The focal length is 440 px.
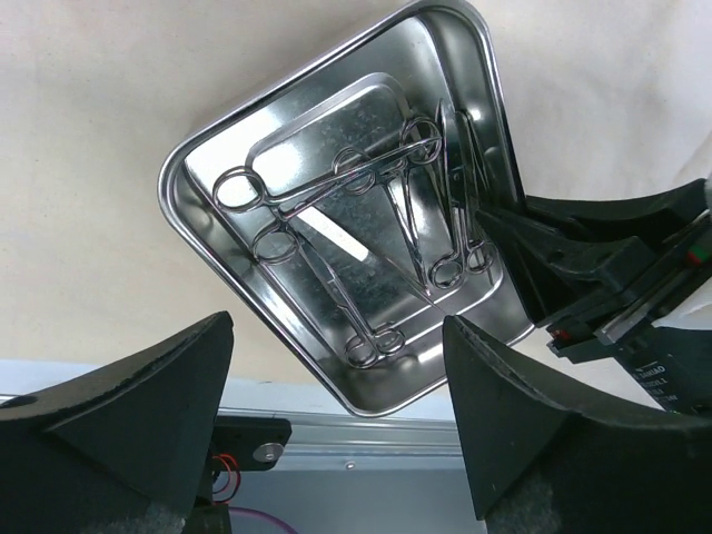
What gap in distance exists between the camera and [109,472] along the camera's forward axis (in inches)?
2.96

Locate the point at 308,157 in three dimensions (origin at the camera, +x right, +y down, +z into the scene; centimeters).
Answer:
(-2.4, -6.2, 23.6)

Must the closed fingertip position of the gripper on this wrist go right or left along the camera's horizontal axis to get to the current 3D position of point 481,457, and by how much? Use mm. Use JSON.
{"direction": "right", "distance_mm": 36}

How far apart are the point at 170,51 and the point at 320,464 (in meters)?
0.406

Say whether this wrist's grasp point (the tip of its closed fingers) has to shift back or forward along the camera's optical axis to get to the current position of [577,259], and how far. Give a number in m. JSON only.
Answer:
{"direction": "forward", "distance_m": 0.039}

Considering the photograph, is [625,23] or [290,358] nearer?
[625,23]

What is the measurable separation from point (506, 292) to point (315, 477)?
0.994ft

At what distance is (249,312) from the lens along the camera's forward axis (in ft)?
1.041

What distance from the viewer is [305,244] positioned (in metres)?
0.265

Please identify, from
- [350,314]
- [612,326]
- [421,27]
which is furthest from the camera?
[350,314]

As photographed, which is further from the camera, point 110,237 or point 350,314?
point 350,314

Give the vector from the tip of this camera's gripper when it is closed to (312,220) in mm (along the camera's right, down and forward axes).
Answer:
(-19, -47, 108)

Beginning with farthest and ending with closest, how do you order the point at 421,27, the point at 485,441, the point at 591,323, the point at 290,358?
the point at 290,358 > the point at 421,27 > the point at 591,323 > the point at 485,441

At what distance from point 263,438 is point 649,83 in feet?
1.365

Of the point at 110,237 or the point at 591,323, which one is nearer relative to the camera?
the point at 591,323

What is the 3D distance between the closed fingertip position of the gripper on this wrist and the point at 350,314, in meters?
0.161

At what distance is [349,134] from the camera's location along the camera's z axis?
0.787 feet

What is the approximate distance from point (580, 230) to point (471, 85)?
93 millimetres

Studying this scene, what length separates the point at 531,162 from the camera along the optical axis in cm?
30.6

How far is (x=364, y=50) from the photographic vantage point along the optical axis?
0.223 metres

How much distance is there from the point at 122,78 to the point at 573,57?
259 mm

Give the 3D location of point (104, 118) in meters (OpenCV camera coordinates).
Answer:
(-0.127, -0.078, 0.221)

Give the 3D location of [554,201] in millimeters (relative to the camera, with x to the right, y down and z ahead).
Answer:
(110, -38, 238)

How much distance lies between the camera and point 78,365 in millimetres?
306

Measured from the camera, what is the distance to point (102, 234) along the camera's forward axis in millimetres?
256

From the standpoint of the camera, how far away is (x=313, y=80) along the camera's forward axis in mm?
223
